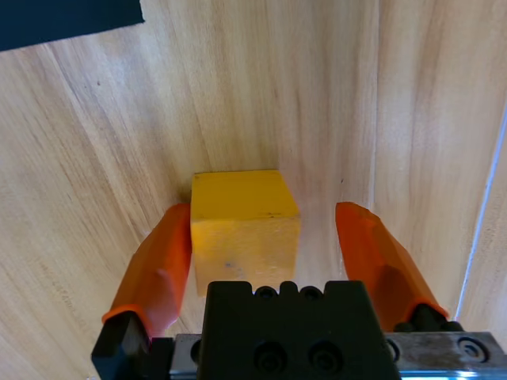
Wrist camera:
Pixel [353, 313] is 8 centimetres above the work surface.
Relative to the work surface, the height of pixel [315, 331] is 9 centimetres.
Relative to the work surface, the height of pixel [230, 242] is 4 centimetres.
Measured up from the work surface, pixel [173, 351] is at 8 centimetres.
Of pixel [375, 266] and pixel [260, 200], pixel [260, 200] is lower.
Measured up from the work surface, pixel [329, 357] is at 9 centimetres.
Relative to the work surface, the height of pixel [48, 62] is 0 centimetres.
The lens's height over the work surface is 13 centimetres.
